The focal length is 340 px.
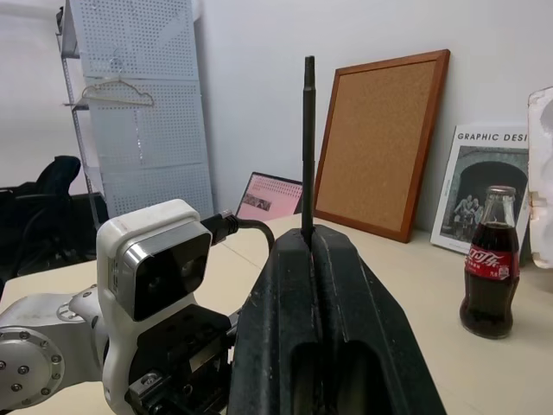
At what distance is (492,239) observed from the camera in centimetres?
41.6

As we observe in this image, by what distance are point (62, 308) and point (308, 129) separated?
0.222 metres

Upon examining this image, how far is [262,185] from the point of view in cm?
142.3

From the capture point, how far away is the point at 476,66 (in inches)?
26.96

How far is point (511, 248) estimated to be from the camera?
410mm

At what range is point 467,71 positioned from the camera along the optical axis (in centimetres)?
70.2

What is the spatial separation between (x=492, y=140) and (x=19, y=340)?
2.475ft

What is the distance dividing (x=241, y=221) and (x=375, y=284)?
163 millimetres

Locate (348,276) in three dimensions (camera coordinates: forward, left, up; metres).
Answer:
(0.070, -0.015, -0.014)

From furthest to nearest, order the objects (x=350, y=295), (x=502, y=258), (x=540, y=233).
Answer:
(x=540, y=233), (x=502, y=258), (x=350, y=295)

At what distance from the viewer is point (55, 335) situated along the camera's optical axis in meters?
0.219

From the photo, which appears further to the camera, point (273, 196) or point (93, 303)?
point (273, 196)

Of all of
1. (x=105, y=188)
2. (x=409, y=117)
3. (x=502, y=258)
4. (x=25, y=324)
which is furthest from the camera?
(x=105, y=188)

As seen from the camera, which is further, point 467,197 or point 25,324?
point 467,197

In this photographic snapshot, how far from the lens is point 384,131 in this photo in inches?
32.58

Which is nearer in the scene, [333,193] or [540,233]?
[540,233]

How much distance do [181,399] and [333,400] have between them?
0.443 feet

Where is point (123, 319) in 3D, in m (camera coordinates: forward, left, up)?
(0.184, 0.082, -0.061)

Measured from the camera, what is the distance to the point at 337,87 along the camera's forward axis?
0.966 m

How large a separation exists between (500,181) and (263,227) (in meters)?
0.565

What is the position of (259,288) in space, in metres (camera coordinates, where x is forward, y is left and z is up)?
(0.073, 0.003, -0.017)

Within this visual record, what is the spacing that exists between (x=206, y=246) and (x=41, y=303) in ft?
0.451

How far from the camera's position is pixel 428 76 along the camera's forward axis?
74.8 cm
